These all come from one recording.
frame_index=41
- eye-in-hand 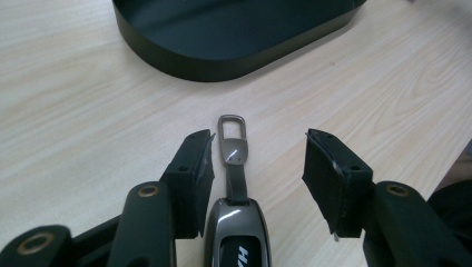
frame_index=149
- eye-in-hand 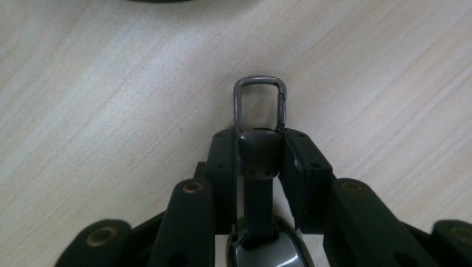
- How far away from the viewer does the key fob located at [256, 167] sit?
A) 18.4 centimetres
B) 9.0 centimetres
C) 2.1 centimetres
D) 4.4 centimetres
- B
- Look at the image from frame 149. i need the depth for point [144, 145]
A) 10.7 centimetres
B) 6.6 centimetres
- A
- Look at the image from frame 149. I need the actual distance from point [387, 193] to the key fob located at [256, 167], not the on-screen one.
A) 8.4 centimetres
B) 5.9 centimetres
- A
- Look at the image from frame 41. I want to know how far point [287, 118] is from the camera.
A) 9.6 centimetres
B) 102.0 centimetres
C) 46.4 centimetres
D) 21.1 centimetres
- D
